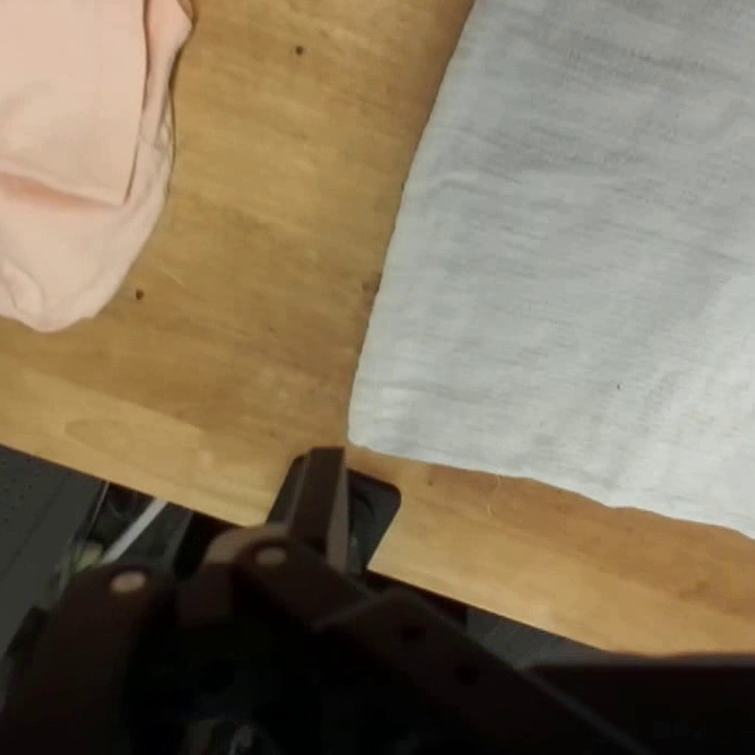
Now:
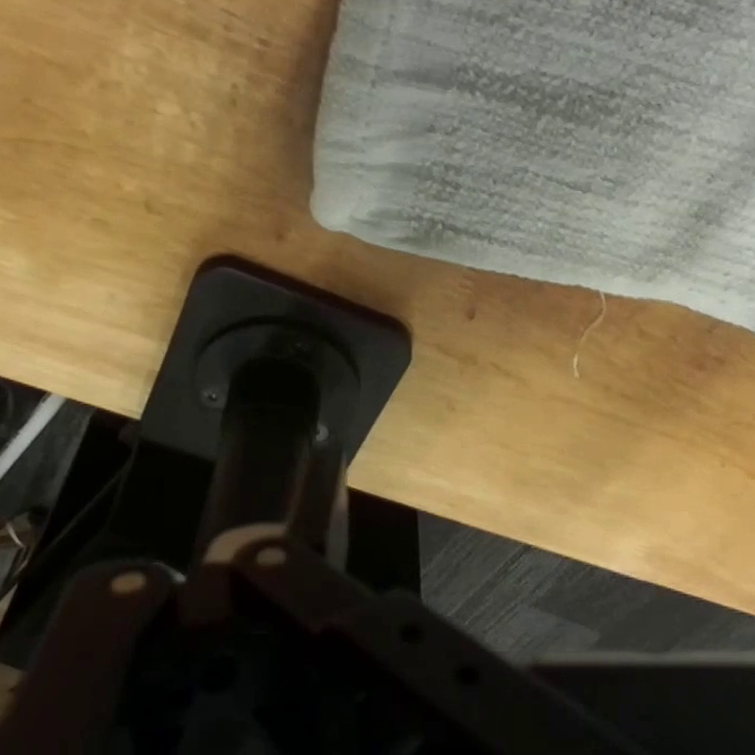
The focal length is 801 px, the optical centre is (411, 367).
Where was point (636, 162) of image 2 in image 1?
[502, 418]
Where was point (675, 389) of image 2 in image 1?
[547, 522]
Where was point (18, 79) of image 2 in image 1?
[217, 383]
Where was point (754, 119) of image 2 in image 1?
[555, 400]
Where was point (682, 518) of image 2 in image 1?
[568, 595]
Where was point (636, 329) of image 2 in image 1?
[519, 491]
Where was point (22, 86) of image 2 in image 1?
[219, 386]
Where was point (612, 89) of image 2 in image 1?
[486, 387]
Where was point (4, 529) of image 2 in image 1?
hidden
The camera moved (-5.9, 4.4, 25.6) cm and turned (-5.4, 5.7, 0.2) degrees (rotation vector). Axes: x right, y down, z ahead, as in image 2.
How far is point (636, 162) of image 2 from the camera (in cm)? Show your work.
Match in image 1: (502, 418)
Lens distortion: small
Without the rotation = (502, 418) rotated by (5.4, -5.7, -0.2) degrees = (422, 342)
Parallax in x = 422 - 636 = -214 px
Pixels from centre = 422 - 411 = 11 px
Depth = (focal length * move right - pixels from centre * move ahead) / parallax = (801 * (-5.9) - 11 * 25.6) / (-214) = (-4725.9 - 281.6) / (-214) = -5007.5 / (-214) = 23.4 cm
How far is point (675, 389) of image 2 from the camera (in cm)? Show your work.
Match in image 1: (547, 522)
Lens distortion: small
Without the rotation = (547, 522) rotated by (5.4, -5.7, -0.2) degrees = (465, 443)
Parallax in x = 465 - 675 = -210 px
Pixels from centre = 465 - 411 = 54 px
Depth = (focal length * move right - pixels from centre * move ahead) / parallax = (801 * (-5.9) - 54 * 25.6) / (-210) = (-4725.9 - 1382.4) / (-210) = -6108.3 / (-210) = 29.1 cm
